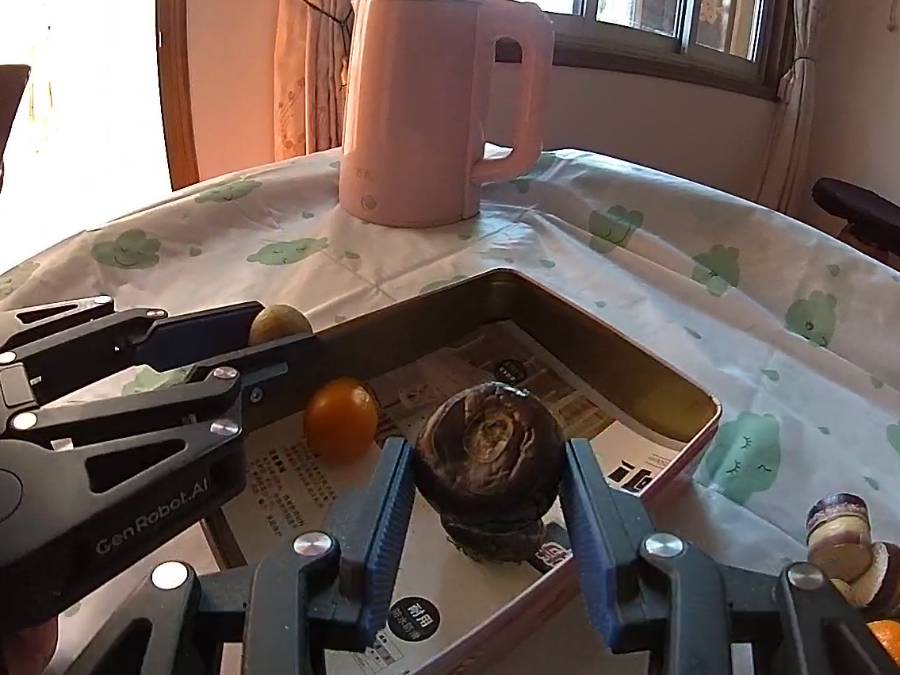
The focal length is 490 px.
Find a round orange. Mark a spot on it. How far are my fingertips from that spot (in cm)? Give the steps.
Where the fingertips would meet: at (486, 460), depth ≈ 12.9 cm
Round orange: at (342, 415), depth ≈ 19.8 cm
Ahead = object depth - fingertip depth = 19.8 - 12.9 = 6.9 cm
Right of the fingertips ≈ -6.0 cm
Down from the fingertips ≈ 0.1 cm
Straight-line distance = √(ahead² + right² + down²) = √(6.9² + (-6.0)² + 0.1²) = 9.1 cm
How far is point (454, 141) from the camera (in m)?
0.40
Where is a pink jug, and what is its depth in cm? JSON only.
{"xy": [422, 56], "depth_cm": 35.0}
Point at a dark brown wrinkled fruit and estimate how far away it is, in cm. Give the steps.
Location: (492, 446)
Edge pixels: (416, 448), (556, 492)
Span in the image = √((556 - 416)² + (492 - 448)²) = 147 px
Actual span ≈ 3.4 cm
Depth = focal length × actual span / span in the image = 490 × 3.4 / 147 = 11.3 cm
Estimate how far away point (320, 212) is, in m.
0.44
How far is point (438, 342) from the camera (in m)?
0.28
